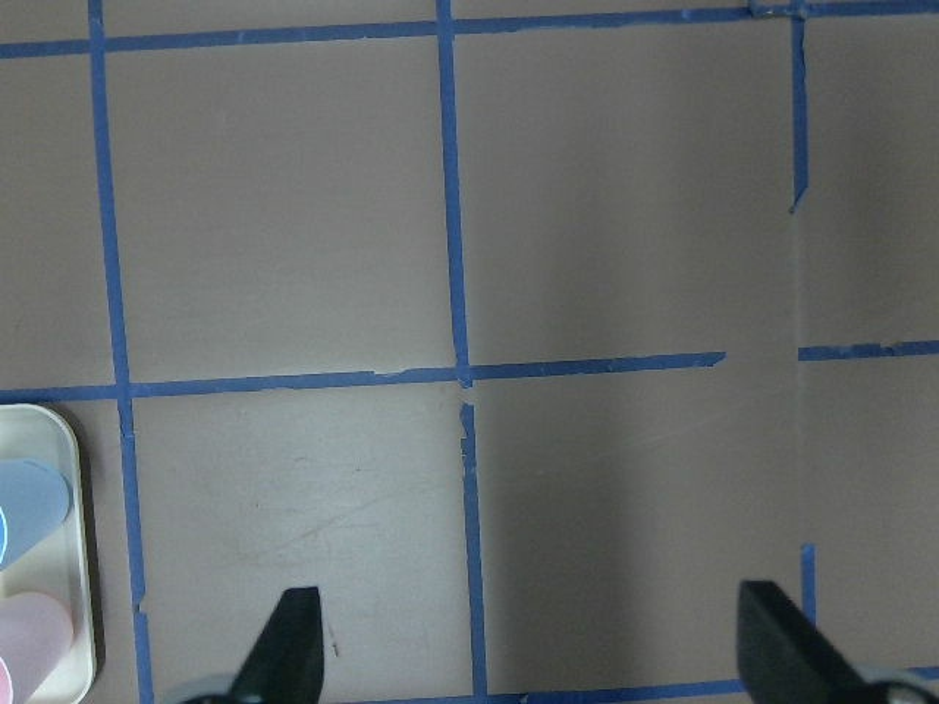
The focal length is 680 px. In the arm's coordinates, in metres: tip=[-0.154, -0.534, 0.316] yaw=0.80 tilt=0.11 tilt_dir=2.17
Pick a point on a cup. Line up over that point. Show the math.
Cup: at (34, 490)
Spot straight below the gripper: (486, 432)
Error right in the picture ≈ -0.297 m
Error up in the picture ≈ -0.026 m
Picture right, in the arm's axes = (cos(yaw), sin(yaw)) = (cos(0.80), sin(0.80)) = (0.697, 0.717)
Picture up, in the arm's axes = (-sin(yaw), cos(yaw)) = (-0.717, 0.697)
Move = error right × picture right + error up × picture up = -0.297 × (0.697, 0.717) + (-0.026) × (-0.717, 0.697) = (-0.188, -0.231) m
New position = tip + move = (-0.154, -0.534) + (-0.188, -0.231) = (-0.342, -0.765) m
Distance to move = √((-0.188)² + (-0.231)²) = 0.298 m
Lined up before the move (within 0.02 m)? 0.298 ≥ 0.02, so no
